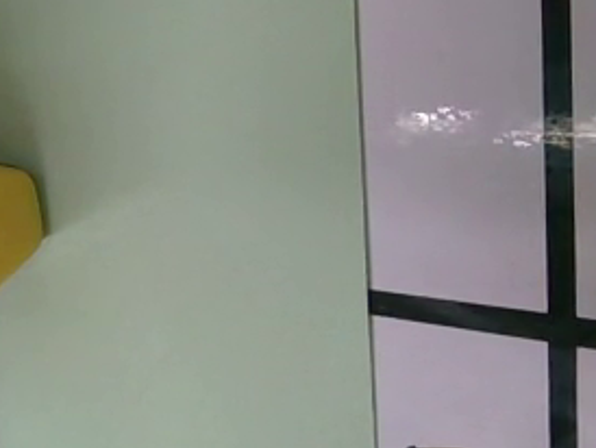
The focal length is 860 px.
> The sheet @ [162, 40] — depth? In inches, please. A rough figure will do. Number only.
6
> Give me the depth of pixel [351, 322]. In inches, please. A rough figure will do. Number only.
5
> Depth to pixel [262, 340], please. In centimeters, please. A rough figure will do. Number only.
15
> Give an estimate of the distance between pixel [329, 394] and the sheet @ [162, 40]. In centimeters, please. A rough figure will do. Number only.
7
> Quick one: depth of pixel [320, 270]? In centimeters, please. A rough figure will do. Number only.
14
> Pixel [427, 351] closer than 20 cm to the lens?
Yes.
